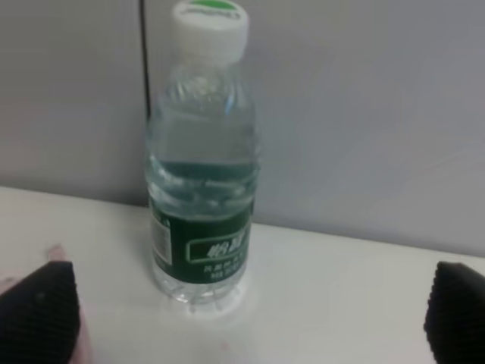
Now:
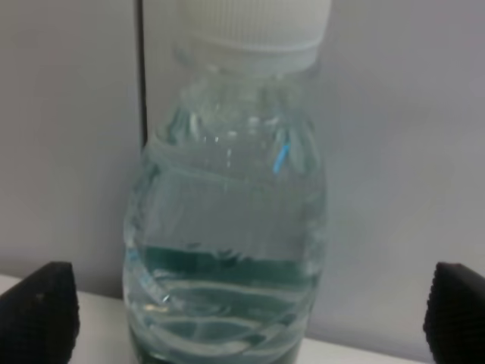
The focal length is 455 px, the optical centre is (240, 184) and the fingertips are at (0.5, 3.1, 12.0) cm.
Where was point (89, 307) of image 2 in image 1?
[113, 211]
